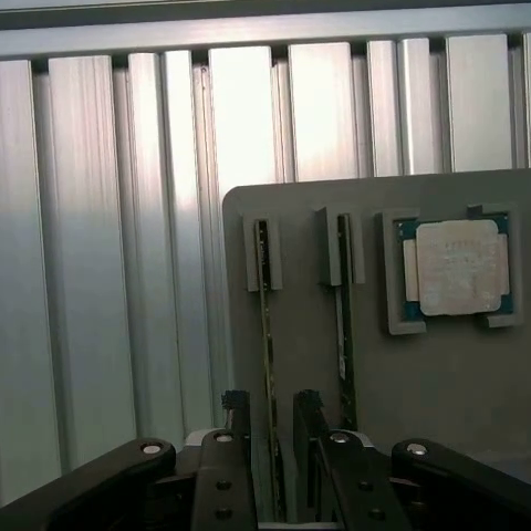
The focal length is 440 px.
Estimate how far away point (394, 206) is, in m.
0.212
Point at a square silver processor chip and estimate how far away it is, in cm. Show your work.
Position in the image: (462, 268)
Opposite edges: (460, 220), (464, 313)
Apparent size = sqrt((464 - 460)^2 + (313 - 220)^2) = 93 px
Actual size: about 4.3 cm
Depth = focal length * actual size / apparent size = 440 * 4.3 / 93 = 20.3 cm
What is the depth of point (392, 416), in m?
0.213
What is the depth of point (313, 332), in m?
0.211
